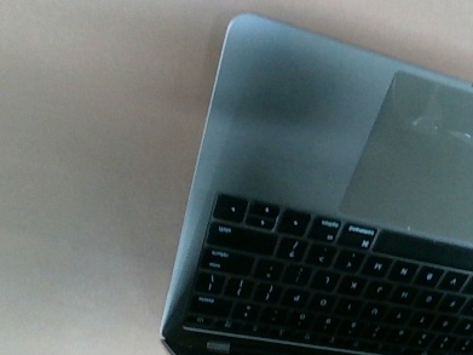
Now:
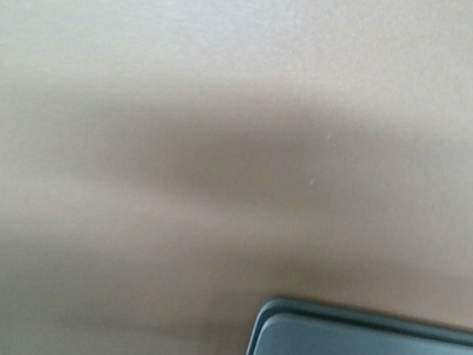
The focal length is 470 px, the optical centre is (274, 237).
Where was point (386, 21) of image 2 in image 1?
out of view
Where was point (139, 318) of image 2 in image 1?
[116, 31]
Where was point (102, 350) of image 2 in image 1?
[83, 66]
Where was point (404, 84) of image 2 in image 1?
out of view
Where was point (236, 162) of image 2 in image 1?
out of view
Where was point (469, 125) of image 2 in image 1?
out of view
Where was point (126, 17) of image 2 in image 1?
out of view
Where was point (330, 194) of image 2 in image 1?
out of view
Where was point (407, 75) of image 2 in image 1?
out of view
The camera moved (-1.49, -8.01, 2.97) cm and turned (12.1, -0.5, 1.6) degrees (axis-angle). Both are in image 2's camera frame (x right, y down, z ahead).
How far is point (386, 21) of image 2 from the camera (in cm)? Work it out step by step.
Same point in image 1: out of view, so can't triangulate
Depth ~ 16.6 cm
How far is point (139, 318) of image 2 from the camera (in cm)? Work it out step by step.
Same point in image 1: (116, 31)
Lens distortion: small
Without the rotation = (116, 31) rotated by (-12.1, 0.5, -1.6) degrees = (127, 145)
Parallax in y = 145 - 318 = -173 px
Pixels from centre = 145 - 237 = -92 px
Depth = (focal length * move down - pixels from centre * move ahead) / parallax = (470 * (-8.01) - (-92) * 2.97) / (-173) = (-3764.7 - (-273.24)) / (-173) = -3491.46 / (-173) = 20.2 cm
